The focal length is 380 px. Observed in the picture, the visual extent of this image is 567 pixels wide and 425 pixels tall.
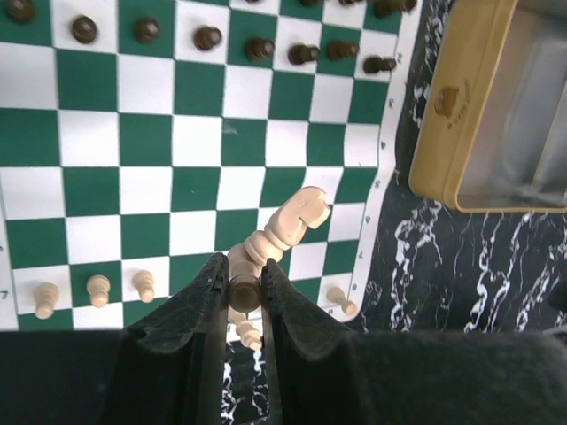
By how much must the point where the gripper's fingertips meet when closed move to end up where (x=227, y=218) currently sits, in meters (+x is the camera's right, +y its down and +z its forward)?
(-0.031, -0.014, 0.163)

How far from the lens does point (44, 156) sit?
23.7 centimetres

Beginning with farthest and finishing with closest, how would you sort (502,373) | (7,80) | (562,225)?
(562,225) → (7,80) → (502,373)

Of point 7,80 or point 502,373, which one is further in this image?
point 7,80

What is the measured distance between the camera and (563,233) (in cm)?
54.6

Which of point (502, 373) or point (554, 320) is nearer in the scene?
point (502, 373)

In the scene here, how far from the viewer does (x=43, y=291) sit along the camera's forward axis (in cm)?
25.7

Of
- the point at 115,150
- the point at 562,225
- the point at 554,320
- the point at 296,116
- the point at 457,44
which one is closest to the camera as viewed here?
the point at 115,150

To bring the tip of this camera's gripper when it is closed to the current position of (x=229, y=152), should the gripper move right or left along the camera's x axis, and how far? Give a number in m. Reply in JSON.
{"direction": "left", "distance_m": 0.026}

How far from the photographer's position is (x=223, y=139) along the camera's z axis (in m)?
0.287

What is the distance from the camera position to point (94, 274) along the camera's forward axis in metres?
0.277

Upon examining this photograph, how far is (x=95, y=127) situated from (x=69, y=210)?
61mm

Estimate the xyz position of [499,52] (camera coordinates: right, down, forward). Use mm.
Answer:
(163, -122, 305)

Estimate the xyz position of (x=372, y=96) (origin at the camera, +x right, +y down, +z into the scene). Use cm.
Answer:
(7.5, -9.8, 33.5)

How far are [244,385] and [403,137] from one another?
288mm

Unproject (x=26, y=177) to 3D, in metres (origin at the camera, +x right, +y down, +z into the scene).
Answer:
(-0.168, -0.023, 0.235)

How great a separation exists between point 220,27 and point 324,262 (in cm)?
22.4

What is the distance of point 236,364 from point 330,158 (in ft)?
0.710

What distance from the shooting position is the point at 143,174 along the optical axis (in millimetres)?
270

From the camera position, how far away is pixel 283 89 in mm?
296

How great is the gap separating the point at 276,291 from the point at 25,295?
24.8 centimetres

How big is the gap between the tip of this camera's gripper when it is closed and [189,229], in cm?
16.3

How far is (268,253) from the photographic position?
0.153m

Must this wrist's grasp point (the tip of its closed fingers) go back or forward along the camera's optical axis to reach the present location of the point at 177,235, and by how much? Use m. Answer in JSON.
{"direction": "forward", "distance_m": 0.148}

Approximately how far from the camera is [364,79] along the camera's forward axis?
0.326 metres

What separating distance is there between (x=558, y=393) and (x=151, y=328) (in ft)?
0.208

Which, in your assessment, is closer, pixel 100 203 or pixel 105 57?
pixel 105 57
